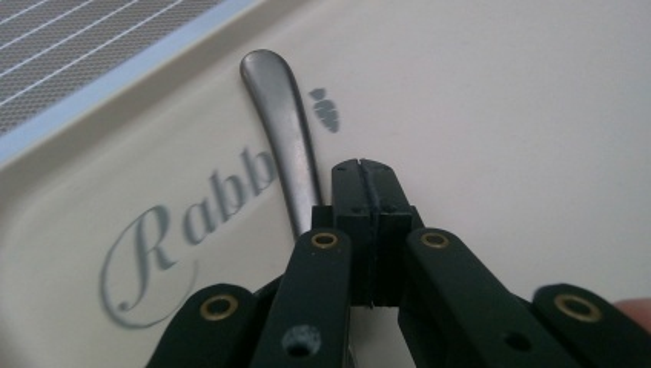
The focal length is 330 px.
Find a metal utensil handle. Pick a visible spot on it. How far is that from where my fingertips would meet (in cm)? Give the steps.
Where the fingertips would meet: at (355, 190), depth ≈ 11.2 cm
Metal utensil handle: at (267, 77), depth ≈ 12.4 cm
Ahead = object depth - fingertip depth = 12.4 - 11.2 = 1.2 cm
Right of the fingertips ≈ -3.1 cm
Down from the fingertips ≈ -4.2 cm
Distance = √(ahead² + right² + down²) = √(1.2² + (-3.1)² + (-4.2)²) = 5.4 cm
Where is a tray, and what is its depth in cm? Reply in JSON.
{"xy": [489, 95], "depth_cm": 13.3}
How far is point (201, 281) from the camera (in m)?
0.103
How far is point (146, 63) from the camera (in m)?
0.135
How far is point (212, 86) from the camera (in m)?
0.127
